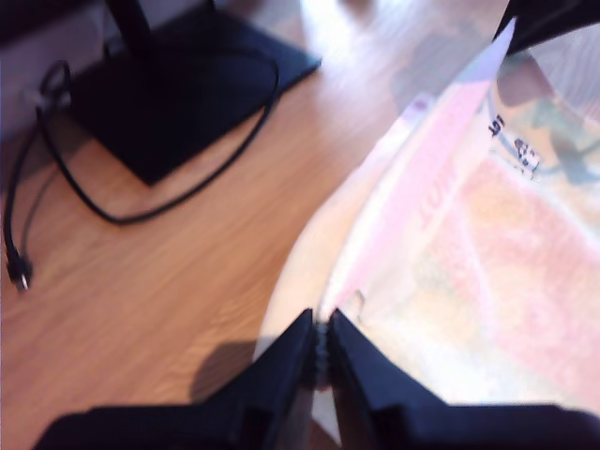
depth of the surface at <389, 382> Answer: The surface at <389, 382> is at a depth of 86 mm.
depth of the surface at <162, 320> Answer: The surface at <162, 320> is at a depth of 245 mm.
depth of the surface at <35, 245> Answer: The surface at <35, 245> is at a depth of 295 mm.
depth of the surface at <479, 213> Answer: The surface at <479, 213> is at a depth of 247 mm.
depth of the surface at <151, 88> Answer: The surface at <151, 88> is at a depth of 370 mm.
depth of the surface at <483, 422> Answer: The surface at <483, 422> is at a depth of 54 mm.
